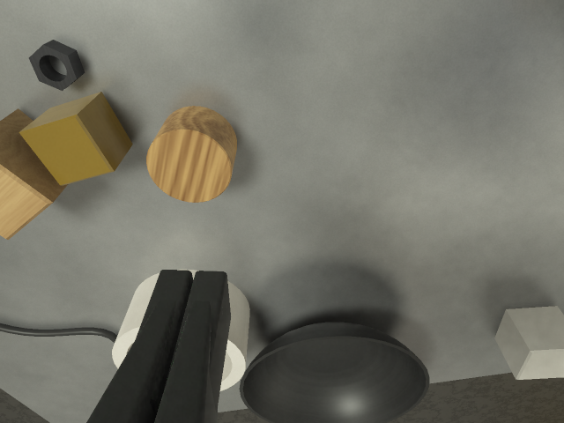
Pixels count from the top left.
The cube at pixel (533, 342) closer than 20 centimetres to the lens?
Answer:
Nope.
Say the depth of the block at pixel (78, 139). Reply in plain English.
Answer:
Measured from the camera, the block at pixel (78, 139) is 18.3 centimetres away.
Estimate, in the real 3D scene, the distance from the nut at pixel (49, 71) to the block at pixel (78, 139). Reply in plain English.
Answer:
The block at pixel (78, 139) lies at a distance from the nut at pixel (49, 71) of about 4.1 centimetres.
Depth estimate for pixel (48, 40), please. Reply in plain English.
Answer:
Relative to the camera, pixel (48, 40) sits at a depth of 18.6 centimetres.
